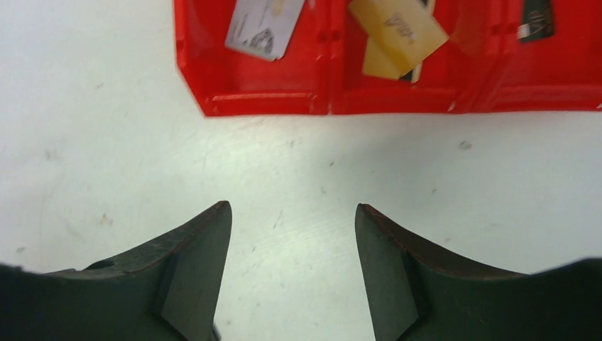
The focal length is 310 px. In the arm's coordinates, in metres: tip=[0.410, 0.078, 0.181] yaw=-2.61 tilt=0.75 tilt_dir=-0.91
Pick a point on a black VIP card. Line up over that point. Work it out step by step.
Black VIP card: pixel (536, 28)
Going straight down, the gripper lands at: (315, 166)
Gap right in the picture: about 0.197 m
Gap up in the picture: about 0.128 m
Picture right, in the arm's axes = (cos(yaw), sin(yaw)) = (cos(-2.61), sin(-2.61)) = (-0.862, -0.507)
Picture up, in the arm's axes = (-sin(yaw), cos(yaw)) = (0.507, -0.862)
Move = gap right * picture right + gap up * picture up = 0.197 * (-0.862, -0.507) + 0.128 * (0.507, -0.862) = (-0.105, -0.210) m
New position = tip + move = (0.410, 0.078) + (-0.105, -0.210) = (0.305, -0.132) m
Distance to move = sqrt((-0.105)^2 + (-0.210)^2) = 0.235 m
Lined up to begin with (within 0.02 m)? 0.235 >= 0.02, so no
